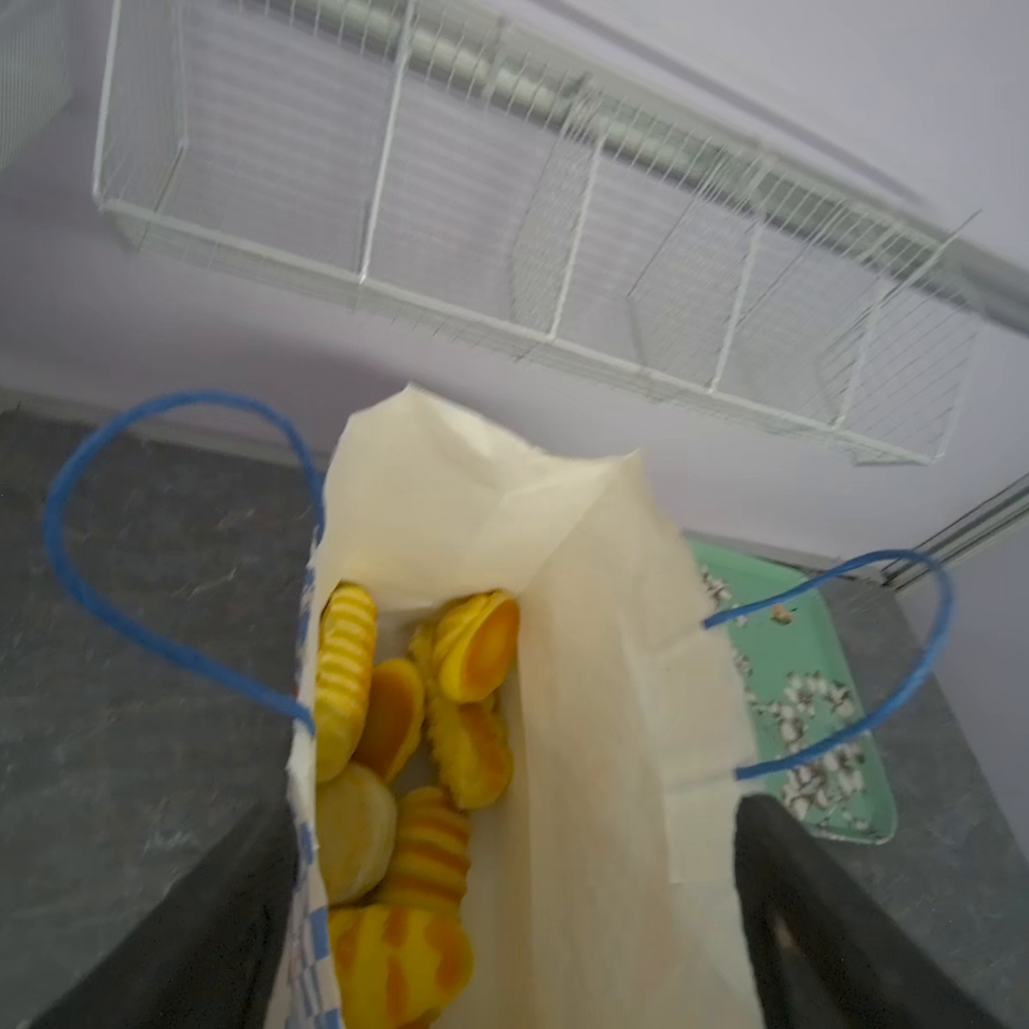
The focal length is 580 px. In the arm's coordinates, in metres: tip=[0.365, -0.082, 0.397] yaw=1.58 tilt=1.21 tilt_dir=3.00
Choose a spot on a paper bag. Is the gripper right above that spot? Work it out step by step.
Paper bag: pixel (600, 916)
Spot straight below the gripper: (277, 996)
Gap right in the image ≈ 0.151 m
Gap up in the image ≈ 0.026 m
Image right, in the arm's axes = (cos(yaw), sin(yaw)) = (cos(1.58), sin(1.58)) = (-0.009, 1.000)
Image up, in the arm's axes = (-sin(yaw), cos(yaw)) = (-1.000, -0.009)
Move = gap right · image right + gap up · image up = 0.151 · (-0.009, 1.000) + 0.026 · (-1.000, -0.009) = (-0.027, 0.151) m
Target = tip + move = (0.365, -0.082) + (-0.027, 0.151) = (0.338, 0.069) m
Distance to move = √((-0.027)² + 0.151²) = 0.153 m
Lined up (within 0.02 m)? 0.153 ≥ 0.02, so no
